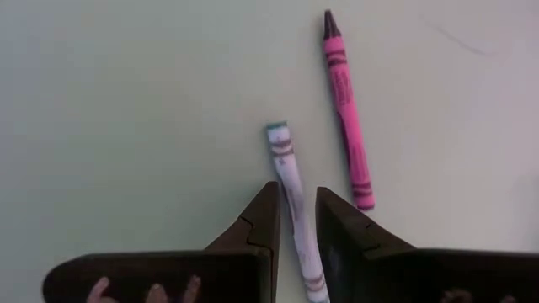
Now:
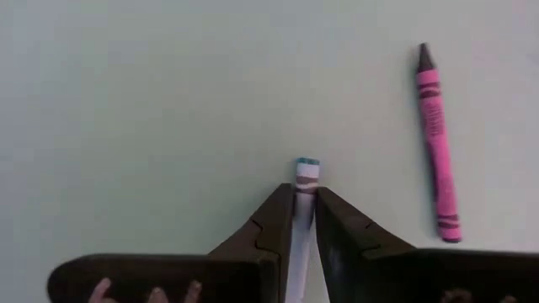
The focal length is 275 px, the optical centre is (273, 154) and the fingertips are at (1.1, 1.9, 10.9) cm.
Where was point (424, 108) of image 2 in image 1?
[333, 77]
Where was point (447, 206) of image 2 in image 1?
[360, 175]
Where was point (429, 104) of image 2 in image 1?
[337, 72]
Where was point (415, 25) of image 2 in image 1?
out of view
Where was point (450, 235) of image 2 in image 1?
[363, 203]
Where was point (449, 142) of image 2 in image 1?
[356, 110]
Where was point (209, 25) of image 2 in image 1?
out of view
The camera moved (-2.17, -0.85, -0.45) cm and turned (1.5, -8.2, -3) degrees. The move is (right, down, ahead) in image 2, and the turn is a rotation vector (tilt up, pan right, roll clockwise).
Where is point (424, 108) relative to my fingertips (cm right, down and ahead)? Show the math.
Same point in image 1: (333, 77)
Lens distortion: small
Without the rotation = (333, 77) rotated by (-1.5, 8.2, 3) degrees = (379, 86)
Disparity in x = 379 - 424 = -45 px
Pixels from centre = 379 - 273 = 106 px
Depth = (focal length × move right - pixels from centre × move ahead) / disparity = (275 × (-2.17) - 106 × (-0.45)) / (-45) = (-596.75 - (-47.7)) / (-45) = -549.05 / (-45) = 12.2 cm
Right of the camera = (x - centre x) × depth / focal length = (424 - 273) × 12.2 / 275 = 6.7 cm
Down from the camera = (y - centre y) × depth / focal length = (108 - 154) × 12.2 / 275 = -2.0 cm
Offset = (right, down, depth) - fingertips = (6.7, -2.0, 12.2) - (1.1, 1.9, 10.9) = (5.6, -3.9, 1.3) cm
Between the fingers? no
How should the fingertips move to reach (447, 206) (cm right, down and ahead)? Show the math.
Same point in image 1: (360, 175)
Lens distortion: small
Without the rotation = (360, 175) rotated by (-1.5, 8.2, 3) degrees = (404, 190)
Disparity in x = 404 - 447 = -43 px
Pixels from centre = 404 - 273 = 131 px
Depth = (focal length × move right - pixels from centre × move ahead) / disparity = (275 × (-2.17) - 131 × (-0.45)) / (-43) = (-596.75 - (-58.95)) / (-43) = -537.8 / (-43) = 12.5 cm
Right of the camera = (x - centre x) × depth / focal length = (447 - 273) × 12.5 / 275 = 7.9 cm
Down from the camera = (y - centre y) × depth / focal length = (206 - 154) × 12.5 / 275 = 2.4 cm
Offset = (right, down, depth) - fingertips = (7.9, 2.4, 12.5) - (1.1, 1.9, 10.9) = (6.8, 0.5, 1.6) cm
Between the fingers? no
